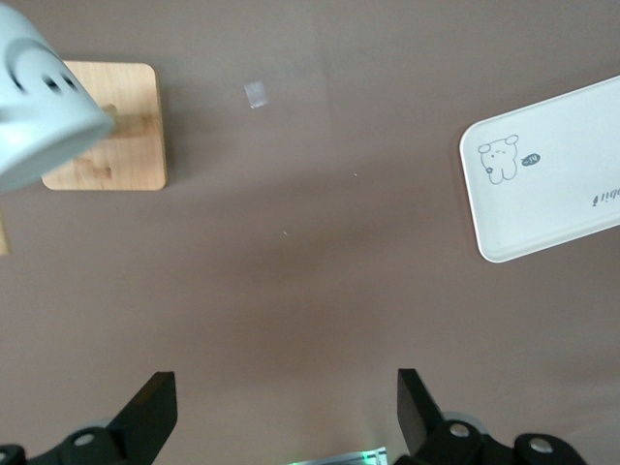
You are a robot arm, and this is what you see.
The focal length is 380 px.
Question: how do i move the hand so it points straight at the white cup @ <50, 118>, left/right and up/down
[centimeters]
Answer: The horizontal and vertical correction to target the white cup @ <50, 118> is 15.6 cm to the left and 13.0 cm up.

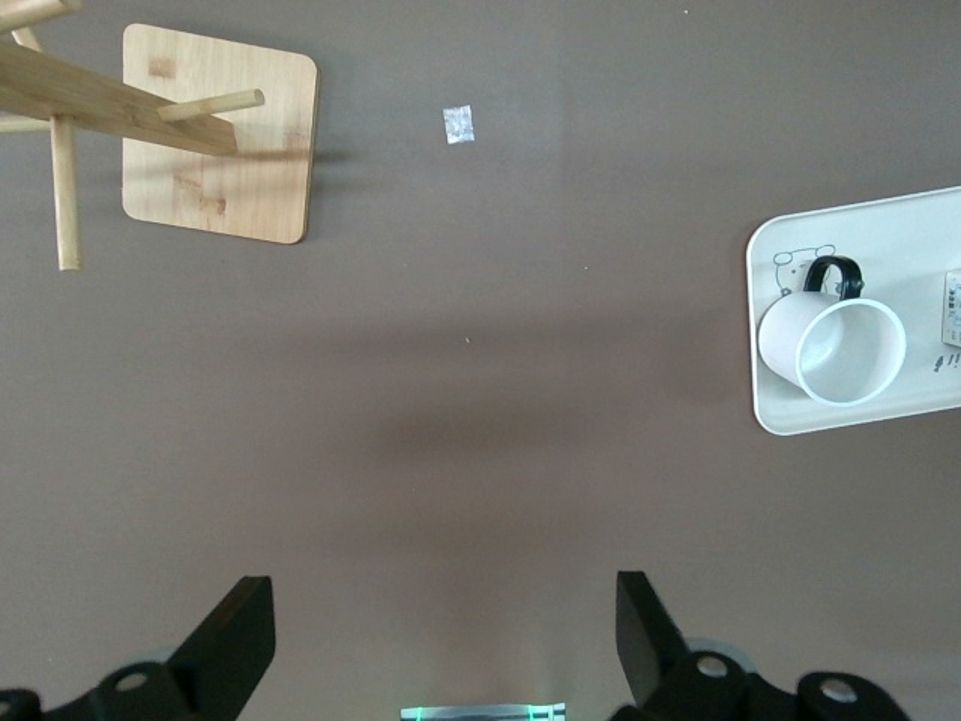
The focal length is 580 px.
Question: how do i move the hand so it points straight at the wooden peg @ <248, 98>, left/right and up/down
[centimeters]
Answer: The horizontal and vertical correction to target the wooden peg @ <248, 98> is 13.5 cm to the left and 21.0 cm up.

